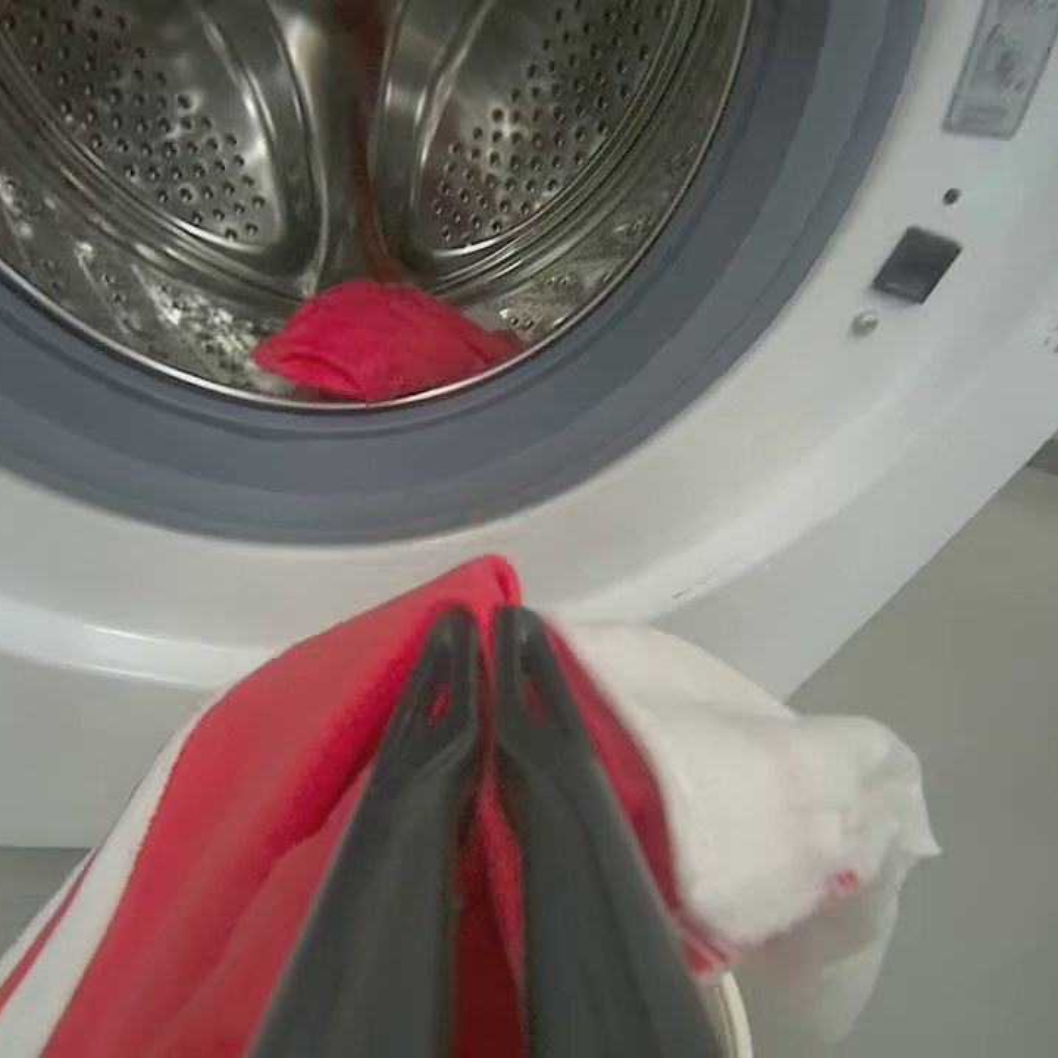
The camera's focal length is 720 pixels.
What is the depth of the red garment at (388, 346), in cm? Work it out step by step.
Real span ≈ 5.5 cm
Edges: (382, 400), (395, 285)
Apparent span = √((395 − 382)² + (400 − 285)²) = 116 px
Distance from the camera = focal length × real span / apparent span = 720 × 5.5 / 116 = 34.1 cm
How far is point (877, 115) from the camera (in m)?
0.206
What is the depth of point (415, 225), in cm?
56.6
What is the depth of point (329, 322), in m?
0.326
